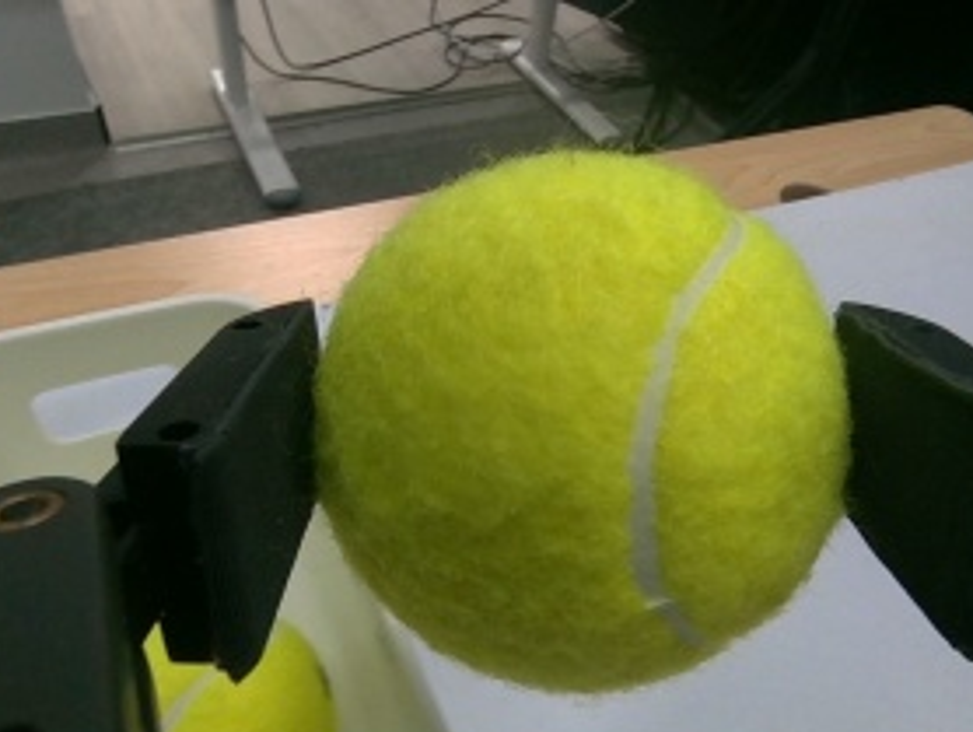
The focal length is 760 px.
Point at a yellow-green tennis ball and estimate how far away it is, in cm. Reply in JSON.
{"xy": [582, 411], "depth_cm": 8.0}
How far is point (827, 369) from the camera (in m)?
0.095
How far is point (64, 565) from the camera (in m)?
0.066
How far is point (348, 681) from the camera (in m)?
0.232
